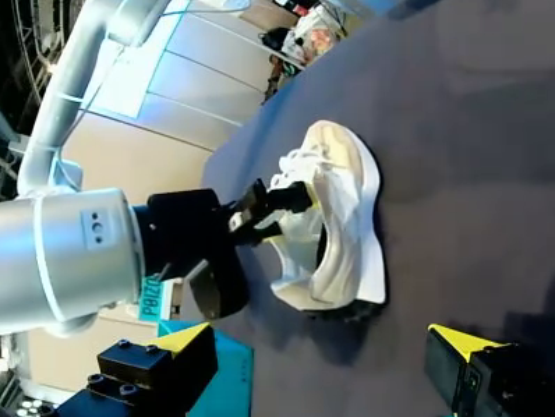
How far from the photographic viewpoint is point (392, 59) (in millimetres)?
405

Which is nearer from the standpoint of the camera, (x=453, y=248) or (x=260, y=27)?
(x=453, y=248)

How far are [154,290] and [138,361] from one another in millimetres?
1915

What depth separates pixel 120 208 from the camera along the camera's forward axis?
0.645ft

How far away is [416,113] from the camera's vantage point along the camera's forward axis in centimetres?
34.1

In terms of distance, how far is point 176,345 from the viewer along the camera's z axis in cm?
8.2

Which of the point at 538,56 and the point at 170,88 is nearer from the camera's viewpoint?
the point at 538,56

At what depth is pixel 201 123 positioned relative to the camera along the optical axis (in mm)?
2418

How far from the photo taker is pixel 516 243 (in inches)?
7.81

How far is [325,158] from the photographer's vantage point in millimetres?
362

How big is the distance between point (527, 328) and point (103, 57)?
2389mm

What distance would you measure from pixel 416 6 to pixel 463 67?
7.78 inches

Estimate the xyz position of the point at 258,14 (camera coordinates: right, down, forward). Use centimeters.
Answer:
(-27.6, -206.4, 266.5)

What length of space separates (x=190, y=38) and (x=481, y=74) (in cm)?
282.2

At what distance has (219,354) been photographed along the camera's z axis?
1.654ft

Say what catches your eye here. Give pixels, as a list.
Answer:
- shoe (327, 228)

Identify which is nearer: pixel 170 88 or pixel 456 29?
pixel 456 29

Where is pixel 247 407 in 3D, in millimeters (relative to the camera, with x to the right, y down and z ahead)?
(-76, 402, 501)
